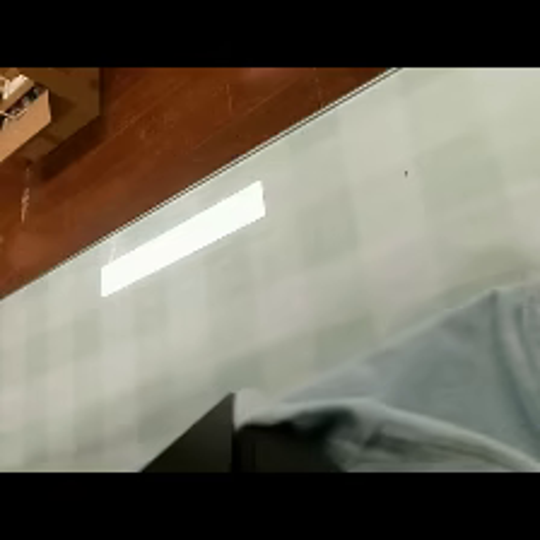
Checking: how far is the surface at (95, 273) from the surface at (343, 215)? Report lengths in mm.
249 mm

What is the distance between the camera and the surface at (37, 398)? Report lengths in mm.
508 mm

Which is the more distant of the surface at (490, 201) and the surface at (47, 382)?
the surface at (47, 382)

Which one is less deep in the scene, the surface at (95, 273) or the surface at (343, 215)?
the surface at (343, 215)

Could you estimate how far the surface at (509, 437) is from the camera? Report lengths in mm.
243 mm

How far from the camera would you say the surface at (418, 85) is? Report lengths in mm.
317 mm

Kindly provide the distance between the surface at (37, 398) and the surface at (490, 201). Report lengths in mm.
411 mm

